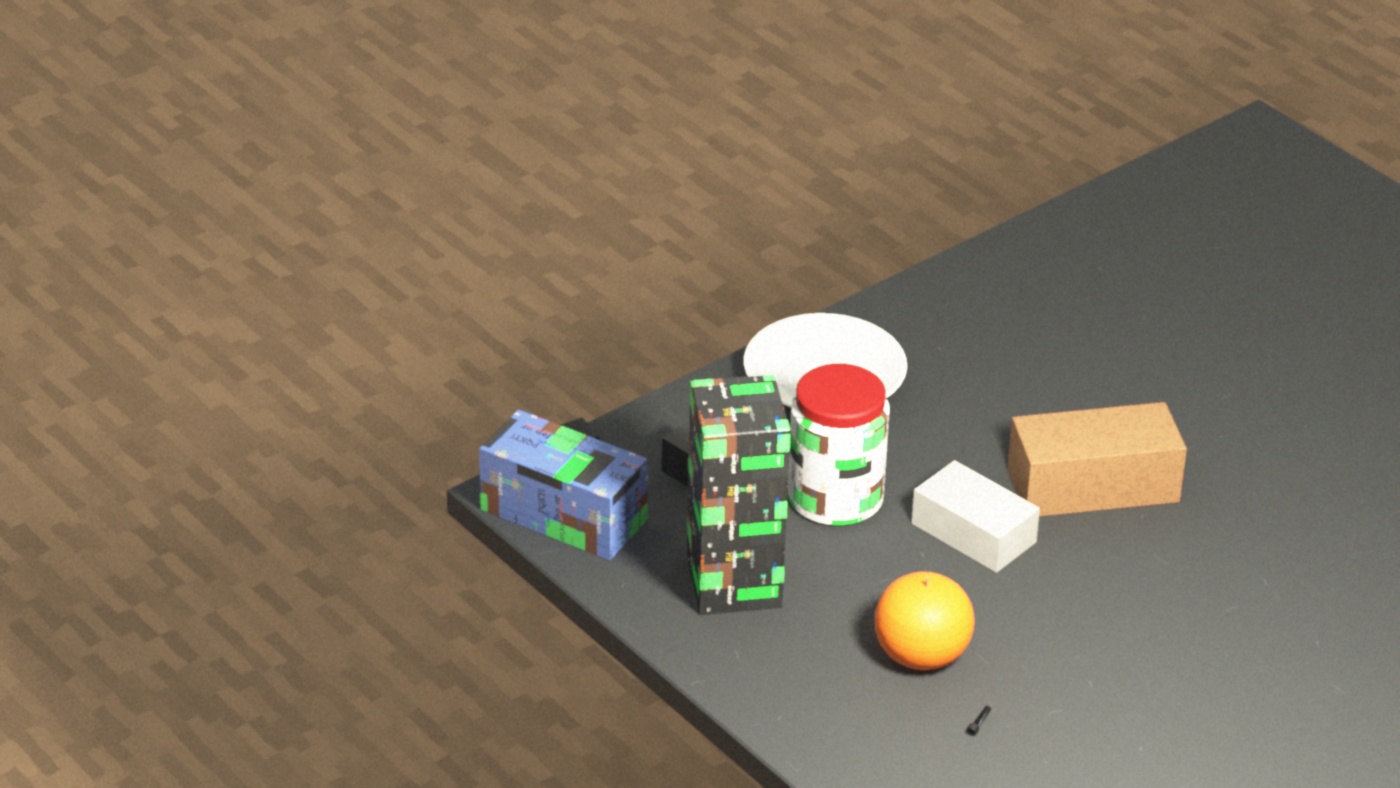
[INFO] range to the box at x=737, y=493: 2.85 m
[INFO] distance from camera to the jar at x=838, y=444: 2.95 m
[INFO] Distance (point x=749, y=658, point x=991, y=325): 0.52 m
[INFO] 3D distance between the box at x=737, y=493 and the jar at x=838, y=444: 0.15 m
